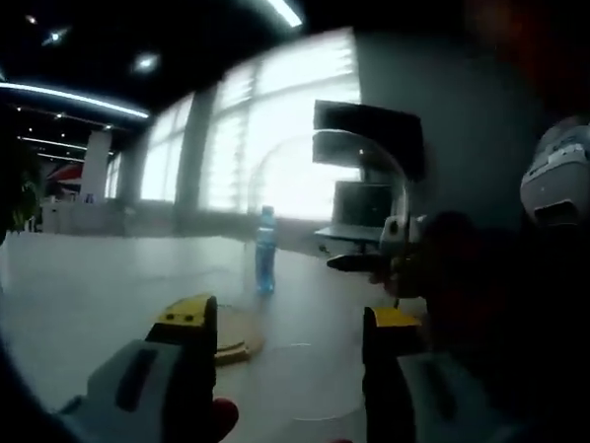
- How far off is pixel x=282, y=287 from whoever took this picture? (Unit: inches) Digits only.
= 21.6
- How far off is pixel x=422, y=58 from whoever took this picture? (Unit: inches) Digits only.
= 36.9
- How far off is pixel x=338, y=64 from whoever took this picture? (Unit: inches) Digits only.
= 52.7
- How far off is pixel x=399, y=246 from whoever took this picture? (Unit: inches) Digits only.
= 12.9
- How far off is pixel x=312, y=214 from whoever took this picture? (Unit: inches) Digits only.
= 58.9
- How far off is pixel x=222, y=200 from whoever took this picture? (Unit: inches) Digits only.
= 77.6
